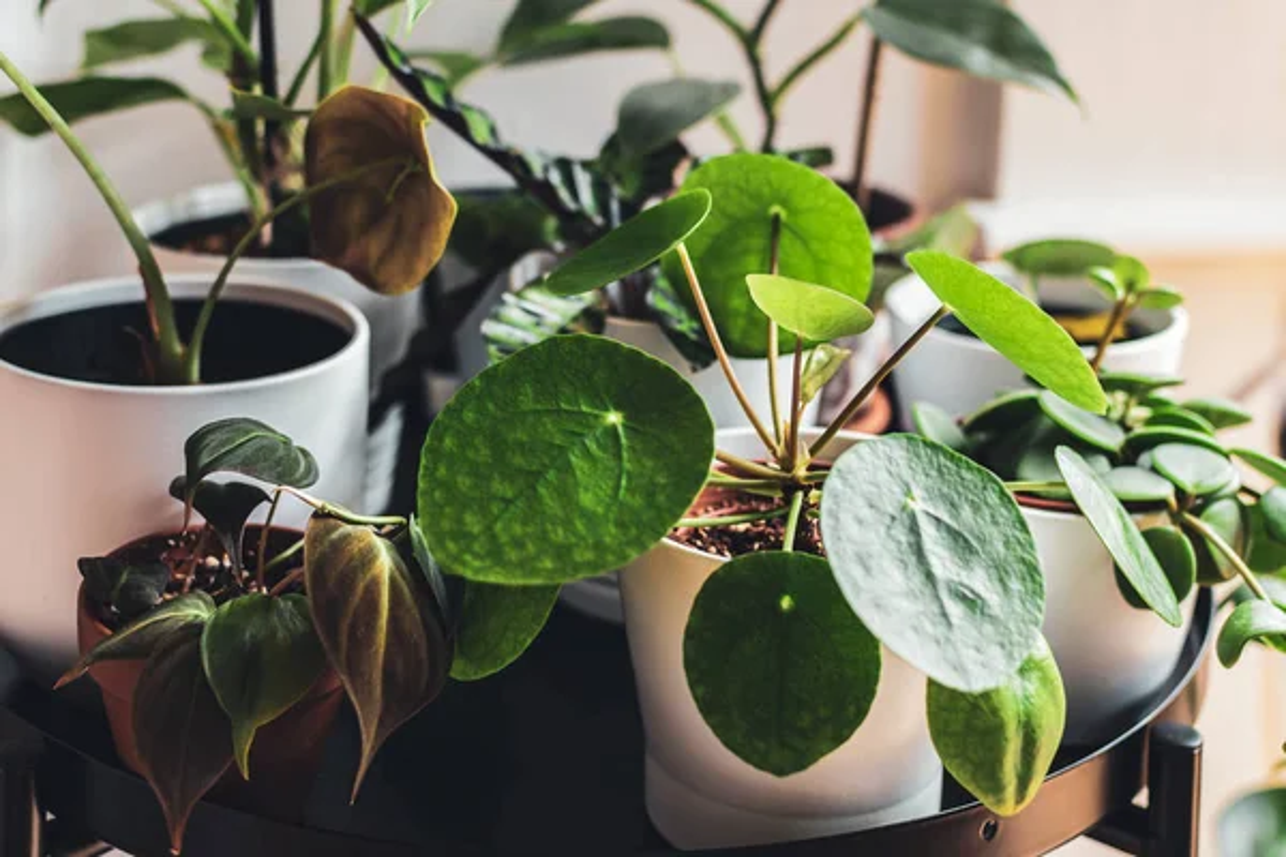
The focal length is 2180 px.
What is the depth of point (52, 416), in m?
0.790
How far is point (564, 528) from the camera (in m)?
0.655
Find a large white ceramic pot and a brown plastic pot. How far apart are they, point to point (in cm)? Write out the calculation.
Large white ceramic pot: pixel (716, 774), depth ≈ 74.3 cm
Brown plastic pot: pixel (273, 740), depth ≈ 72.3 cm
Difference in the image plane ≈ 14.9 cm
Depth difference = 74.3 − 72.3 = 2.0 cm
Straight-line distance = √(difference in the image plane² + depth difference²) = √(14.9² + 2.0²) = 15.0 cm
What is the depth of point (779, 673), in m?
0.679
